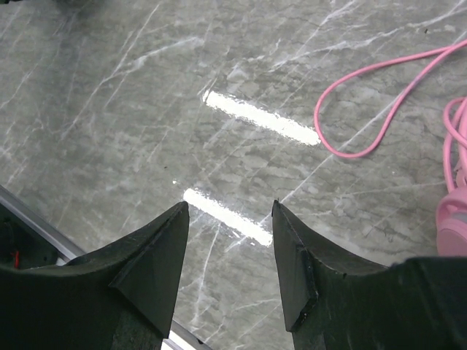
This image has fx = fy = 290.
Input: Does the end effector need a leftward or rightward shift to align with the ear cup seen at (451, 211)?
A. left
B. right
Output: B
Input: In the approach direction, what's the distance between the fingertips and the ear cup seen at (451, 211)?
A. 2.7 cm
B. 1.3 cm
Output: A
